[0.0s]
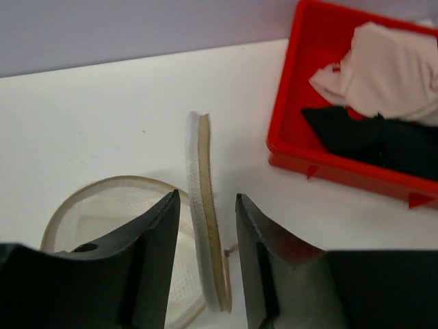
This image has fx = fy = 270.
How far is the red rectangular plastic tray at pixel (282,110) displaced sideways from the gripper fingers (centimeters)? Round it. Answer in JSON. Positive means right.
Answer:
{"right_cm": 9}
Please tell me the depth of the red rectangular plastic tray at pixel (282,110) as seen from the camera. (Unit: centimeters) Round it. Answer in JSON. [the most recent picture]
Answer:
{"answer_cm": 34}
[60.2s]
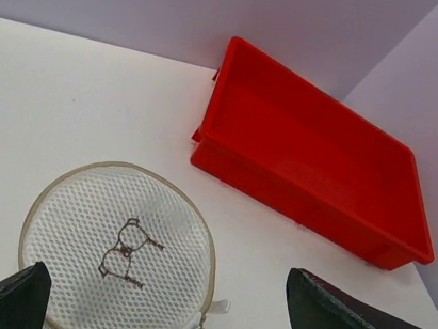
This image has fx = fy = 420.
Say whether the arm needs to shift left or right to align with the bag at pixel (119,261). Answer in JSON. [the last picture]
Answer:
{"answer": "left"}
